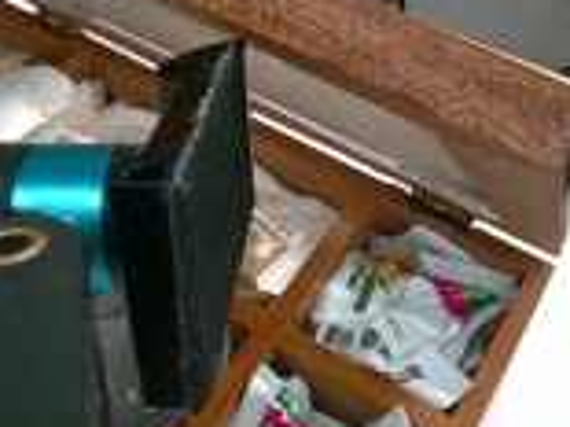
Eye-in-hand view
A string stretched from point (424, 403) to point (428, 292) would measure 3.6 centimetres.
The distance between the lens and point (299, 406) is 23.2 centimetres.
Going straight from point (53, 23) to point (112, 222) covers 26.2 centimetres.
